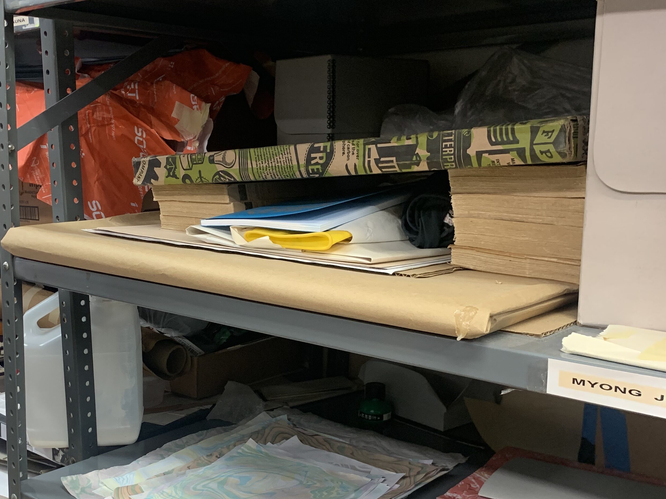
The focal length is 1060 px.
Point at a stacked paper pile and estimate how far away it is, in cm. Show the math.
Location: (261, 490)
Edge pixels: (76, 497), (456, 461)
Size in pixels = √((456 − 76)² + (497 − 461)²) = 382 px
Real size ≈ 57.7 cm
Depth = focal length × real size ÷ size in pixels = 1060 × 57.7 ÷ 382 = 160.1 cm
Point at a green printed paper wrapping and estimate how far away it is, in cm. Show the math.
Location: (377, 155)
Edge pixels: (133, 171), (585, 139)
Size in pixels = √((585 − 133)² + (171 − 139)²) = 453 px
Real size ≈ 54.5 cm
Depth = focal length × real size ÷ size in pixels = 1060 × 54.5 ÷ 453 = 127.5 cm
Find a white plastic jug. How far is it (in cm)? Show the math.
Location: (105, 372)
Edge pixels: (65, 446), (102, 299)
Size in pixels = √((102 − 65)² + (446 − 299)²) = 152 px
Real size ≈ 26.8 cm
Depth = focal length × real size ÷ size in pixels = 1060 × 26.8 ÷ 152 = 186.9 cm
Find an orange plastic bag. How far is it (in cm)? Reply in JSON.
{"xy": [105, 129], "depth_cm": 183.0}
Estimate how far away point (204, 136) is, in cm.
183.9
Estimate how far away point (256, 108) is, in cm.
192.6
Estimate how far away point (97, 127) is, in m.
1.829
